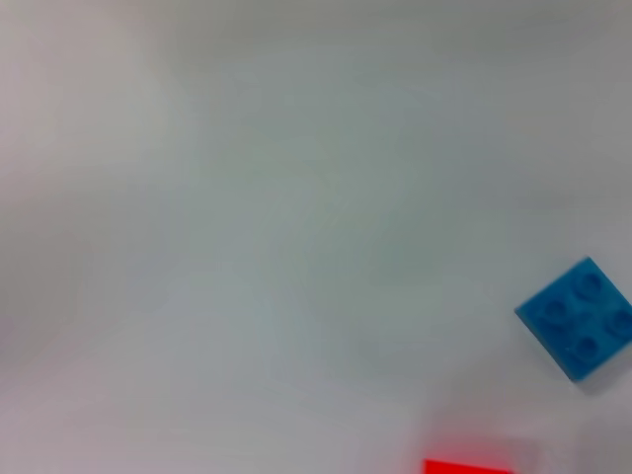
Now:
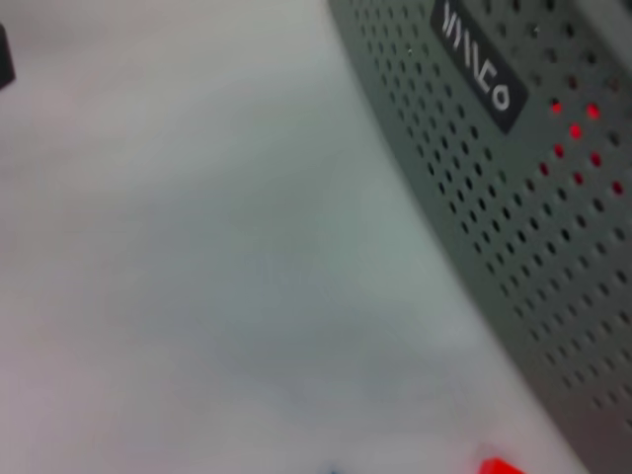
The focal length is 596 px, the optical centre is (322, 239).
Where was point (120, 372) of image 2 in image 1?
[369, 126]
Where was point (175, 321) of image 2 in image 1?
[429, 85]
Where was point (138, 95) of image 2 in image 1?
out of view
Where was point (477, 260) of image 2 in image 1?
out of view
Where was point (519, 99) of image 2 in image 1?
out of view
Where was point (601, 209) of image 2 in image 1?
out of view
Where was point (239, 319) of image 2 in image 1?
[499, 93]
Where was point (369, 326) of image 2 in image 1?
out of view
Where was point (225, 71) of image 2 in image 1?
out of view
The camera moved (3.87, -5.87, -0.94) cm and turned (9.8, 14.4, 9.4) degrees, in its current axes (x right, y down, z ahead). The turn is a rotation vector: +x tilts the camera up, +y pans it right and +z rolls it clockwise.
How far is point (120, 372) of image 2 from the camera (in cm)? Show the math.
Same point in image 1: (369, 126)
Lens distortion: small
Corrected for the turn = (369, 126) rotated by (-9.8, -14.4, -9.4) degrees = (208, 235)
Disparity in y = 235 - 372 = -137 px
Pixels from centre = 235 - 239 = -4 px
Depth = (focal length · move down - pixels from centre · move ahead) / disparity = (596 · (-5.87) - (-4) · (-0.94)) / (-137) = (-3498.52 - 3.76) / (-137) = -3502.28 / (-137) = 25.6 cm
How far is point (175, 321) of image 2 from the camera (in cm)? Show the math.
Same point in image 1: (429, 85)
Lens distortion: small
Corrected for the turn = (429, 85) rotated by (-9.8, -14.4, -9.4) degrees = (260, 188)
Disparity in y = 188 - 321 = -133 px
Pixels from centre = 188 - 239 = -51 px
Depth = (focal length · move down - pixels from centre · move ahead) / disparity = (596 · (-5.87) - (-51) · (-0.94)) / (-133) = (-3498.52 - 47.94) / (-133) = -3546.46 / (-133) = 26.7 cm
